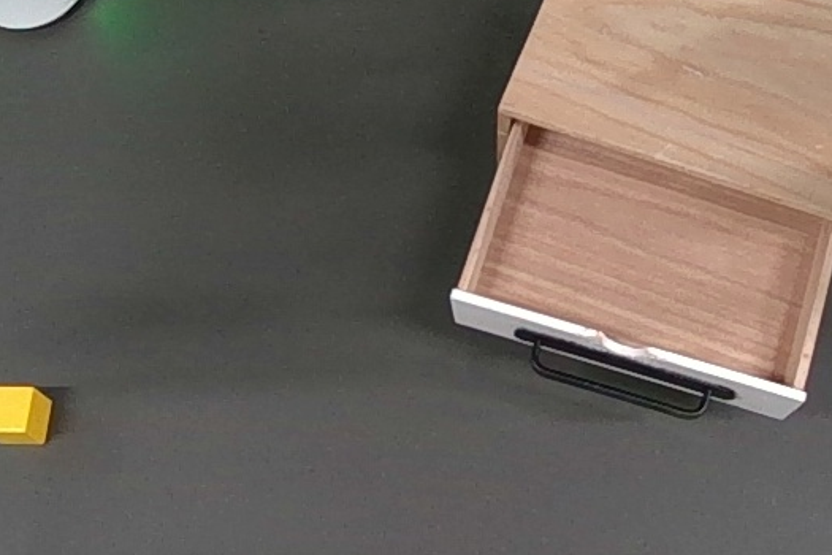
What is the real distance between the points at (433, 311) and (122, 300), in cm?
34.2
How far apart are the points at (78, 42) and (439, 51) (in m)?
0.441
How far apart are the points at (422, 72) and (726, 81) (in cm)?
38.8
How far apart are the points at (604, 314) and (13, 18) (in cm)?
79.9
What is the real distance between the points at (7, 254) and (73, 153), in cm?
14.1
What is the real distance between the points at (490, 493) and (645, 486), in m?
0.156
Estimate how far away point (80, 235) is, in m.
1.166
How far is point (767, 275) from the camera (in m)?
0.982
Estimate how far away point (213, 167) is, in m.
1.189
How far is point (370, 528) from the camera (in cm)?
103.9
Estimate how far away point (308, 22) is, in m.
1.245
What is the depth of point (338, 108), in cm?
120.9
